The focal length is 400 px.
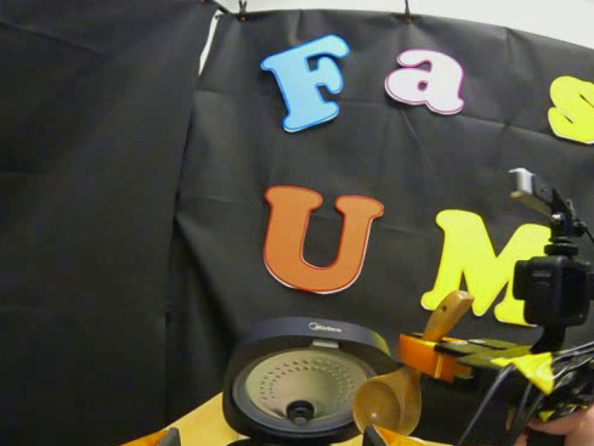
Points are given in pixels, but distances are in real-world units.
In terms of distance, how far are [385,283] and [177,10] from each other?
1083 mm

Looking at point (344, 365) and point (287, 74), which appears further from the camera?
point (287, 74)

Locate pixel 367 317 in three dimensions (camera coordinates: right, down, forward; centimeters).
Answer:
(18.4, 27.5, 96.3)

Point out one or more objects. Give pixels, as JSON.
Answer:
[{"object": "wooden spoon", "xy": [405, 391]}]

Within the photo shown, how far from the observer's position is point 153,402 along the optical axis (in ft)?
3.23

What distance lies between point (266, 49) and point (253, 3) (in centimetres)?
30.3

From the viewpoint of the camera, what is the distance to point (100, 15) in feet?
2.54

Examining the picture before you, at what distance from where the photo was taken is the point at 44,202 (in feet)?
2.43

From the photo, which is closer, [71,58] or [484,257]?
[71,58]

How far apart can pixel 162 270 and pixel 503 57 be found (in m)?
1.21

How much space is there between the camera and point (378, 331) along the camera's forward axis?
3.127ft

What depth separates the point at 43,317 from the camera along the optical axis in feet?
2.41

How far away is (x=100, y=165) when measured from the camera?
854 millimetres

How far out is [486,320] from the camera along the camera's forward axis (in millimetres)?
883

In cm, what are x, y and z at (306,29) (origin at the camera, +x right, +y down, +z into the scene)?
(3.4, -69.3, 108.0)

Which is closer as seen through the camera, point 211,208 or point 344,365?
point 344,365

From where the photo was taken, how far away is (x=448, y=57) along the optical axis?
0.97 m

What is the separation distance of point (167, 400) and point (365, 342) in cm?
92.6
